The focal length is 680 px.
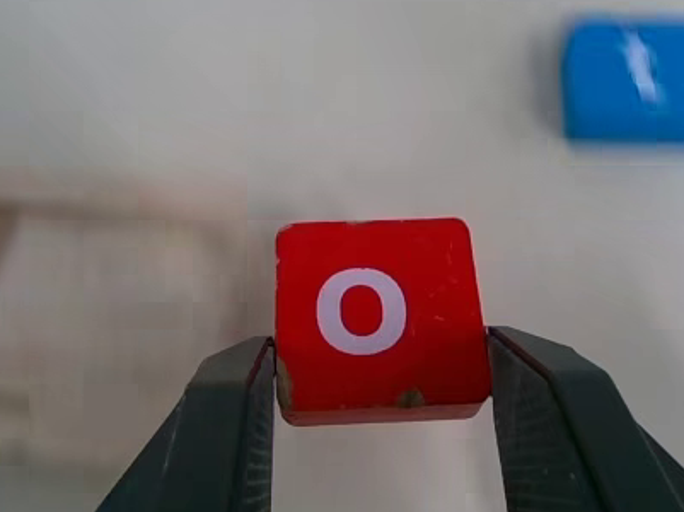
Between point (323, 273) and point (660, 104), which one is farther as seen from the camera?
point (660, 104)

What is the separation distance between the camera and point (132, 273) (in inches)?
5.67

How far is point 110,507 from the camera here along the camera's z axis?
0.208 ft

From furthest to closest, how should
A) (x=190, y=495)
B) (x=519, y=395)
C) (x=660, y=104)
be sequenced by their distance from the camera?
(x=660, y=104)
(x=519, y=395)
(x=190, y=495)

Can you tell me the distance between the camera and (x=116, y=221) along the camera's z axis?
0.15 metres

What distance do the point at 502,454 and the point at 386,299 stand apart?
0.093ft

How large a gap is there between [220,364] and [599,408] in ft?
0.15

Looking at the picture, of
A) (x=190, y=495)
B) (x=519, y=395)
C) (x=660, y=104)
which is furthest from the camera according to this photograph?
(x=660, y=104)

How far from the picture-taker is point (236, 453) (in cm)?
6.7

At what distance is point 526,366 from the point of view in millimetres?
82

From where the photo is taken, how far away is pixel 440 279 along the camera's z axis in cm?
10.5

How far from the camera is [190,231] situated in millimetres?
149

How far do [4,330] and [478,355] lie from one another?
0.10 metres

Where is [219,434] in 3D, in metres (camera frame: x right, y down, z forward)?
(-0.013, 0.019, 0.069)

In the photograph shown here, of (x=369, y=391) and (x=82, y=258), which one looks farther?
(x=82, y=258)

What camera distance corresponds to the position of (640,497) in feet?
0.20

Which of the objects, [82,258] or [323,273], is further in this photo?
[82,258]

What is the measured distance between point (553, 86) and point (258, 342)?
105mm

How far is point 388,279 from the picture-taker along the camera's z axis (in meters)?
0.10

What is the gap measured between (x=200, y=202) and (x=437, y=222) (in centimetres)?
6.5

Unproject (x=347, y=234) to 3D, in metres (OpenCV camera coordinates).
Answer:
(0.001, -0.003, 0.108)

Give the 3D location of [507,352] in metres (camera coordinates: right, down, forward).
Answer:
(0.022, 0.013, 0.090)
